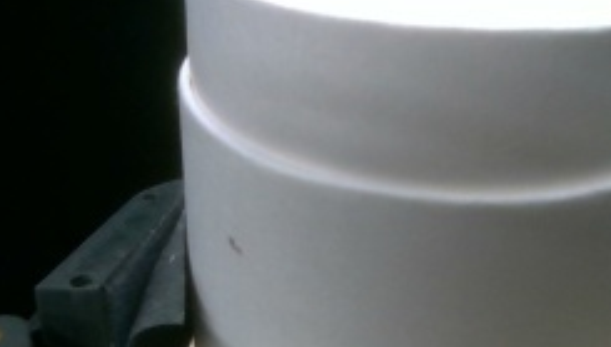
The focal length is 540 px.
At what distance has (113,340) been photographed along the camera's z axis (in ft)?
0.223

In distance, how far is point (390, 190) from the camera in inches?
1.97

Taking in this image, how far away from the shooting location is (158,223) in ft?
0.266

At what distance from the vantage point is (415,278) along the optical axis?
0.174 ft

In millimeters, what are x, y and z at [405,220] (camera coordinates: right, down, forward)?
(10, 4, 51)

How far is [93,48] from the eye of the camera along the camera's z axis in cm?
102.6

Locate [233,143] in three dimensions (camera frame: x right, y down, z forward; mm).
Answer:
(-7, -3, 57)

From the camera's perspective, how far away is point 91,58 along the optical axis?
1.023 metres

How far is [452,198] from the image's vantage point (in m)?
0.049

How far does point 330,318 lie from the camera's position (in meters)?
0.058

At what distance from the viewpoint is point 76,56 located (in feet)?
3.285

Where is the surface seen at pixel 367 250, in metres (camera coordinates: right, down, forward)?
(0.006, 0.008, 0.053)
